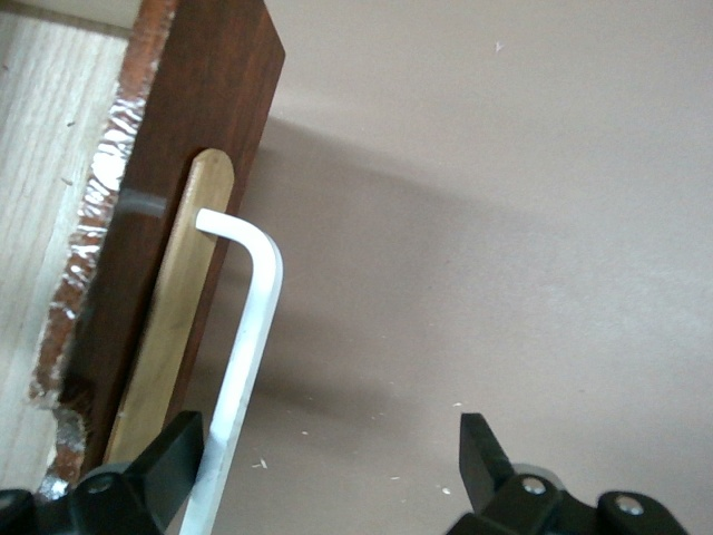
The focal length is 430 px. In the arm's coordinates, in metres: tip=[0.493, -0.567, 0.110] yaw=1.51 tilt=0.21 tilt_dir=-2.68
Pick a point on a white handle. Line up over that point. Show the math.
White handle: pixel (247, 344)
Spot straight below the gripper: (364, 385)
Gap right in the image ≈ -0.022 m
Gap up in the image ≈ 0.036 m
Image right, in the arm's axes = (cos(yaw), sin(yaw)) = (cos(1.51), sin(1.51)) = (0.061, 0.998)
Image up, in the arm's axes = (-sin(yaw), cos(yaw)) = (-0.998, 0.061)
Move = gap right × image right + gap up × image up = -0.022 × (0.061, 0.998) + 0.036 × (-0.998, 0.061) = (-0.037, -0.020) m
Target = tip + move = (0.493, -0.567) + (-0.037, -0.020) = (0.456, -0.587) m
Length of the move = √((-0.037)² + (-0.020)²) = 0.042 m
Already lined up (within 0.02 m)? 0.042 ≥ 0.02, so no
